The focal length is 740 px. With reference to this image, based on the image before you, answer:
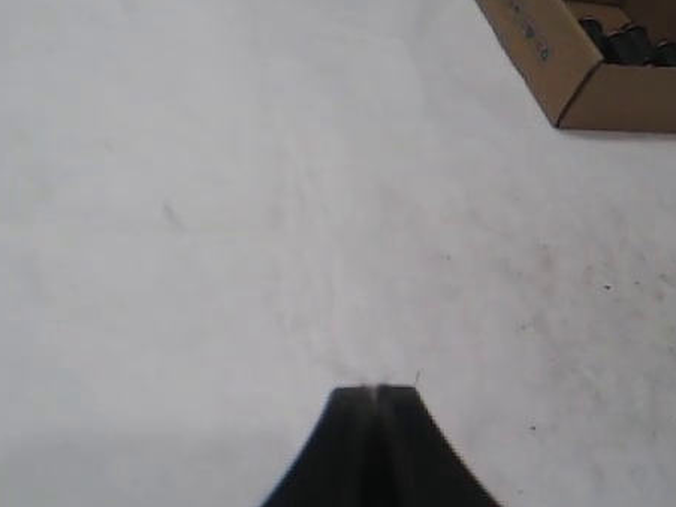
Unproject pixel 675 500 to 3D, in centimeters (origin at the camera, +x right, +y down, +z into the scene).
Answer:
(13.4, 9.8, 29.2)

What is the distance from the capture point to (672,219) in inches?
16.41

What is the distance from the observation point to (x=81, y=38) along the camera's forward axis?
36.8 centimetres

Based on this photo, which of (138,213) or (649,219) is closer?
(138,213)

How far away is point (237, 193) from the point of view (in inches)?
13.00

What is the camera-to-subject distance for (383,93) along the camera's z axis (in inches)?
16.33

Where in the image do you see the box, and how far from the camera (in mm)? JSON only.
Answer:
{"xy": [618, 42], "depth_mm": 514}

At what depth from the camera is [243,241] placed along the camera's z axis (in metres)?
0.31

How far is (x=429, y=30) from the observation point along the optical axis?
0.48 metres

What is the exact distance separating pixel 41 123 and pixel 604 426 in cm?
27.0

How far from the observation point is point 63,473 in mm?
233

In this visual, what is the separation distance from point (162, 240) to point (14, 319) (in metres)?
0.06

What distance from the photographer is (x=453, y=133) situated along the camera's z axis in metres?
0.41

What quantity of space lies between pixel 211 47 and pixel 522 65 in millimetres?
197

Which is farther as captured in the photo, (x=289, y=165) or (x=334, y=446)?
(x=289, y=165)

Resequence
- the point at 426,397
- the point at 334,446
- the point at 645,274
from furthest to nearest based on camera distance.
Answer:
the point at 645,274 → the point at 426,397 → the point at 334,446

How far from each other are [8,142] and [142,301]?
0.307ft

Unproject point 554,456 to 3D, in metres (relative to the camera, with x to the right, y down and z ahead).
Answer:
(0.084, 0.079, 0.288)
